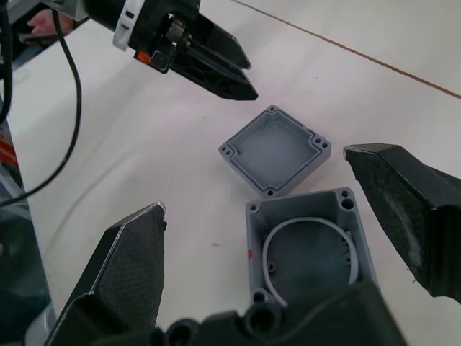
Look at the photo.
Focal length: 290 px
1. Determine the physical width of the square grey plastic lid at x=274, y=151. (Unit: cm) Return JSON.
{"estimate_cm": 7.1}
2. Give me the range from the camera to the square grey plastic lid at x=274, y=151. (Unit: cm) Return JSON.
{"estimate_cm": 24.7}
